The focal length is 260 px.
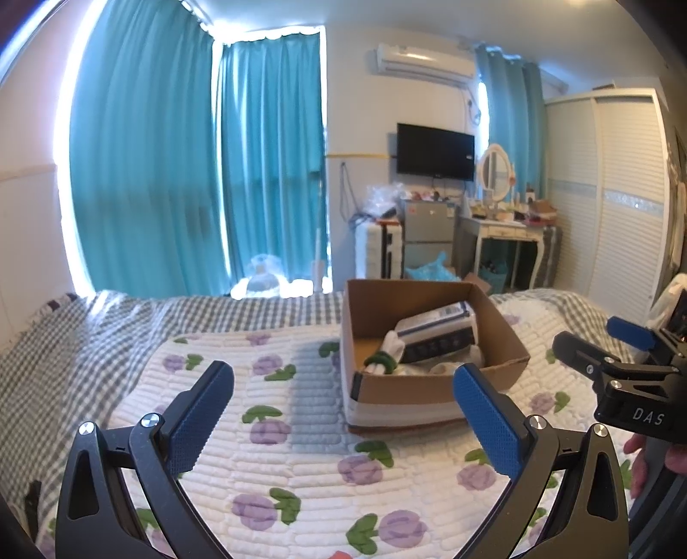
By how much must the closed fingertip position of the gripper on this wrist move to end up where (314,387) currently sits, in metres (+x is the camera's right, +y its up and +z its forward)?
(-0.037, -0.102, 0.222)

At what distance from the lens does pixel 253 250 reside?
224.2cm

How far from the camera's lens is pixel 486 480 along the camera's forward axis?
208 millimetres

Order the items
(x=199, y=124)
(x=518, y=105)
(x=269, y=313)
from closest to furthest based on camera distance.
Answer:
(x=269, y=313), (x=199, y=124), (x=518, y=105)

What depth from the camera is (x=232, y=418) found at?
0.968 ft

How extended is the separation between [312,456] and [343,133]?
7.166ft

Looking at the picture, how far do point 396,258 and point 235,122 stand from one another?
1.755 metres

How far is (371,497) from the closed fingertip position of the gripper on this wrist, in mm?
198

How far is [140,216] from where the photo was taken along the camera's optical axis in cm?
101.8

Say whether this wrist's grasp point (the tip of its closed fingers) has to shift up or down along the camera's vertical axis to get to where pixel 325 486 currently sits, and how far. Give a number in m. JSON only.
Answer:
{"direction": "down", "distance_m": 0.172}

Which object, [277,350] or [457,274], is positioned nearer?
[277,350]

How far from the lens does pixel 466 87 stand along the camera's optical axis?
1.694 metres

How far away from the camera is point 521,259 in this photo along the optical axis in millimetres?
2120

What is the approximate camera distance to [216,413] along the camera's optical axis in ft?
0.278

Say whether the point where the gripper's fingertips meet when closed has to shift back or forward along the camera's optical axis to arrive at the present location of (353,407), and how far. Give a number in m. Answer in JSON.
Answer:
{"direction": "forward", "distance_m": 0.128}

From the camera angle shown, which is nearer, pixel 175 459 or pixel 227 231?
pixel 175 459

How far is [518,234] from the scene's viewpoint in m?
1.782

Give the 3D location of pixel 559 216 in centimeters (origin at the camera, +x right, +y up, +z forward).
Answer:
(212.1, 71.2, 184.4)

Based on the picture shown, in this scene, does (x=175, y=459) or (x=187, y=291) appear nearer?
(x=175, y=459)

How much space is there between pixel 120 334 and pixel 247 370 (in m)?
0.315

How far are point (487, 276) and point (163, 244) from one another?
7.548 ft

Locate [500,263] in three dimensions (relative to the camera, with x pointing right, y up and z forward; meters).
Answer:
(1.452, 0.238, 2.096)

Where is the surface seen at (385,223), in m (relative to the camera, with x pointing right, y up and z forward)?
(0.308, 0.451, 1.769)

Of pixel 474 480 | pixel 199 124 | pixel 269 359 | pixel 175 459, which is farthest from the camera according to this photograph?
pixel 199 124

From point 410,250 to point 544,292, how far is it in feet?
4.495

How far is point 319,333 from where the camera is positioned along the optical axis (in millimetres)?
451

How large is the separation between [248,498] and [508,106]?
2956 mm
